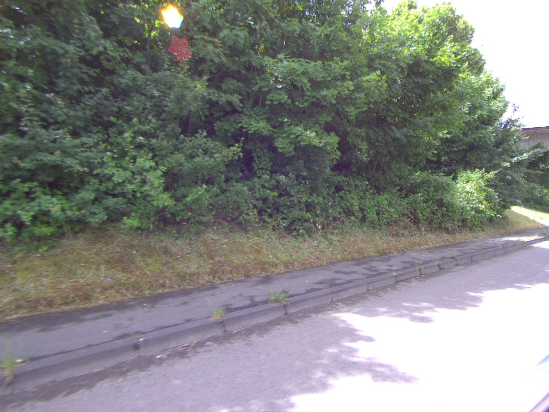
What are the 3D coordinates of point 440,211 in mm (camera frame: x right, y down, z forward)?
(5998, 186, 12451)

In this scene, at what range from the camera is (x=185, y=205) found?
246 inches

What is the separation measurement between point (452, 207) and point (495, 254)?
284cm

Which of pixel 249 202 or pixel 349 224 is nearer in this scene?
pixel 249 202

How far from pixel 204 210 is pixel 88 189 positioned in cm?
241

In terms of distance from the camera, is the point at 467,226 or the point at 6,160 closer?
the point at 6,160

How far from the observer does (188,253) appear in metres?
5.93

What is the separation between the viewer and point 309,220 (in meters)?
8.89

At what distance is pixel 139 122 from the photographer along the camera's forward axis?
612 cm

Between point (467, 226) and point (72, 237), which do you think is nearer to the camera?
point (72, 237)

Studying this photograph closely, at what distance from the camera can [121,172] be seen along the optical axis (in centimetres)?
548

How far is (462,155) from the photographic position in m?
17.1

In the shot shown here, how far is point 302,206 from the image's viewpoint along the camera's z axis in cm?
833

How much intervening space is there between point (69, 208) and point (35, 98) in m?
1.76

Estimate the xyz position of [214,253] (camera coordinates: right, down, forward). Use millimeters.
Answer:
(-1109, 837, 6283)

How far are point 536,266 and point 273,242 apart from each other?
6.46m

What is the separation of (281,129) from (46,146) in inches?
190

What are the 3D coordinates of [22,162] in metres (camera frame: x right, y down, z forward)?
(-3.62, -0.60, 4.81)

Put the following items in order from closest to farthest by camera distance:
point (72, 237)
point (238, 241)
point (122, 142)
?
point (72, 237) → point (122, 142) → point (238, 241)

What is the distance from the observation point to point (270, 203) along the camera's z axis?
8219 millimetres

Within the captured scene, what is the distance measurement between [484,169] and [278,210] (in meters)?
11.3

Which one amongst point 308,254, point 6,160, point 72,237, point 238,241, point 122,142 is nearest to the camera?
point 6,160

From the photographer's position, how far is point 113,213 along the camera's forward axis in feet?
19.1
